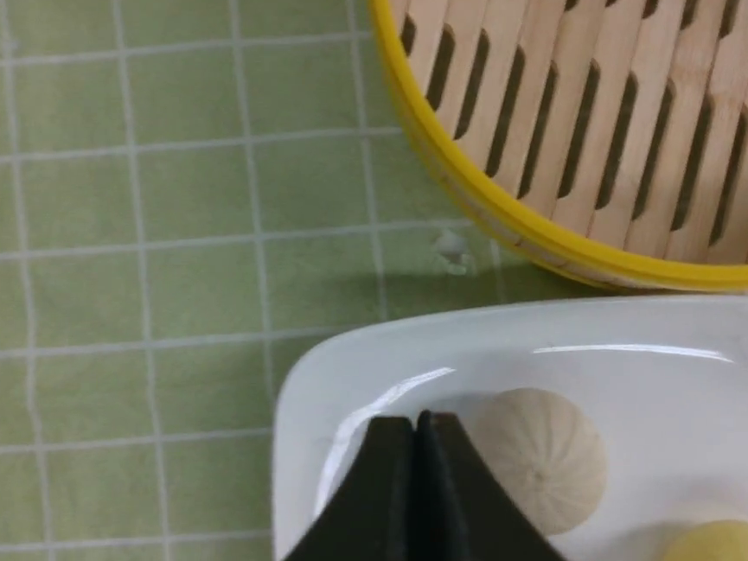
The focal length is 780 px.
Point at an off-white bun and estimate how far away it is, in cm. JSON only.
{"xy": [548, 457], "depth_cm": 26.6}
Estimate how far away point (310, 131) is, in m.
0.320
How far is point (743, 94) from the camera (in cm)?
28.8
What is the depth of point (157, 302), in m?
0.319
